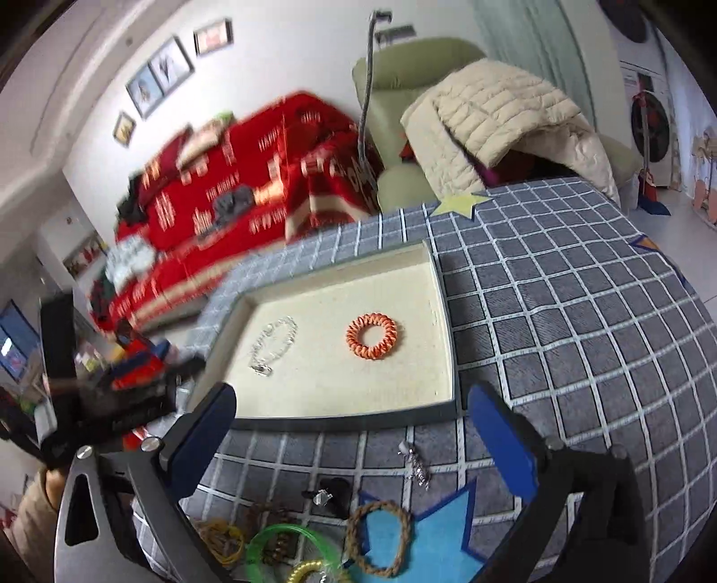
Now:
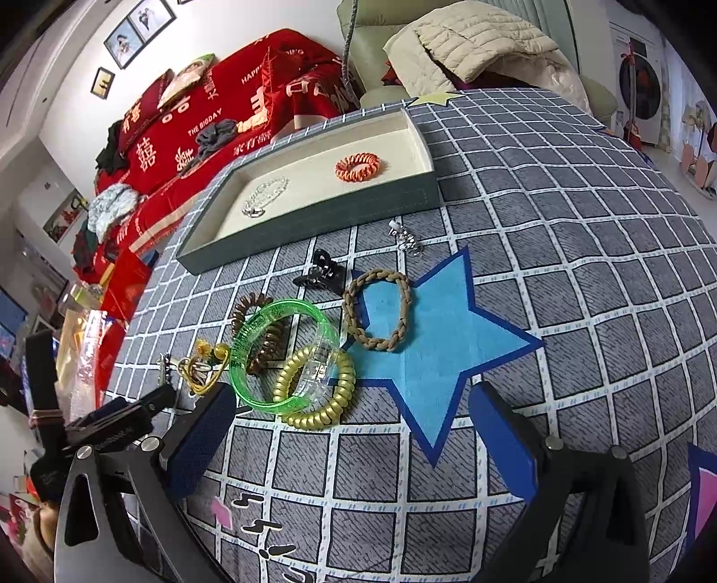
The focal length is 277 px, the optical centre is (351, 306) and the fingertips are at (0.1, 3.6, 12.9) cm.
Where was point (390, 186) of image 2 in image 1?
[404, 412]
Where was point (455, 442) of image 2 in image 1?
out of view
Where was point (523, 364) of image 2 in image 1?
out of view
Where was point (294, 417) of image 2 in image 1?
out of view
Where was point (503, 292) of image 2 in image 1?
[498, 534]
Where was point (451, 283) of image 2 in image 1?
[450, 522]
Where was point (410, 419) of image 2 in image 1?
out of view
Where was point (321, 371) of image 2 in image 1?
out of view
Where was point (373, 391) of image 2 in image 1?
out of view
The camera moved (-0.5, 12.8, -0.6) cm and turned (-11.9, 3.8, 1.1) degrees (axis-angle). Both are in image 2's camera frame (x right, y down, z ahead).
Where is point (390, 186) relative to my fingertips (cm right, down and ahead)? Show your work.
In image 1: (404, 412)
Lens distortion: too large to triangulate
Estimated depth ≈ 20.0 cm
Right of the camera ≈ 3.1 cm
Down from the camera ≈ -9.3 cm
Offset = (right, down, depth) - fingertips = (3.1, -9.3, 20.0) - (0.1, 3.6, 12.9) = (3.0, -12.9, 7.1) cm
Between the fingers? no
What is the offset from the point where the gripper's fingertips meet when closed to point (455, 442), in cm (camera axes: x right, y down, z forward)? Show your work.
In image 1: out of view, so can't triangulate
Estimated depth ≈ 11.9 cm
Right of the camera ≈ 5.2 cm
Down from the camera ≈ 6.8 cm
Offset = (right, down, depth) - fingertips = (5.2, 6.8, 11.9) - (0.1, 3.6, 12.9) = (5.1, 3.2, -1.0) cm
Between the fingers? no
